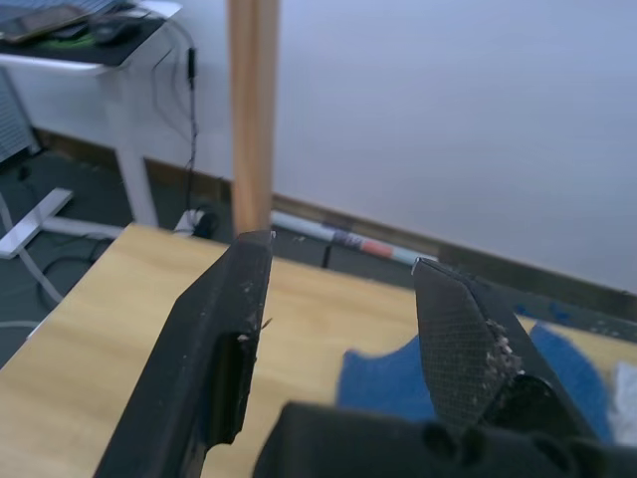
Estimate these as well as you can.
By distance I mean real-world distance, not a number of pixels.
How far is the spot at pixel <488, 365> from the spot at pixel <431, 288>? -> 28 mm
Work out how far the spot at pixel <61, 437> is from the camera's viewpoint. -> 250 mm
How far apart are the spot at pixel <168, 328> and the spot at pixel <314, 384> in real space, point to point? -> 209 mm
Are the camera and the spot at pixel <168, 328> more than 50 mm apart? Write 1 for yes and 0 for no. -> 1
